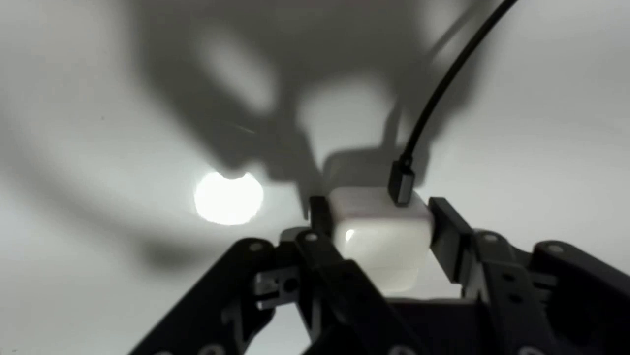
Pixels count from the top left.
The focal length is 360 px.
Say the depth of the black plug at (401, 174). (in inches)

around 5.8 in

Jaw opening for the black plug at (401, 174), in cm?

around 1.0 cm

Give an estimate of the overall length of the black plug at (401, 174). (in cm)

around 2.0 cm

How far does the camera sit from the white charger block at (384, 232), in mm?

around 146 mm

